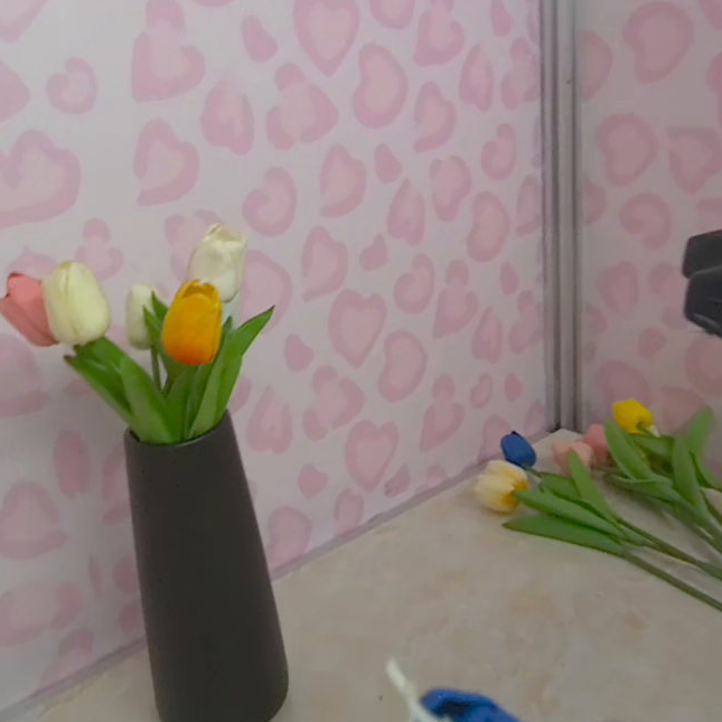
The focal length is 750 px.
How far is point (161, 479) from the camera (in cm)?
47.0
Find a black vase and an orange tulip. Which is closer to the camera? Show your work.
Black vase: at (217, 658), depth: about 50.0 cm
Orange tulip: at (195, 313), depth: about 39.2 cm
Depths: 39.2 < 50.0
Closer to the camera: orange tulip
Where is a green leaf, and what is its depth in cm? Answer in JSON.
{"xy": [546, 527], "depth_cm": 70.1}
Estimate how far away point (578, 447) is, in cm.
78.7
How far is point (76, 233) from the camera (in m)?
0.582
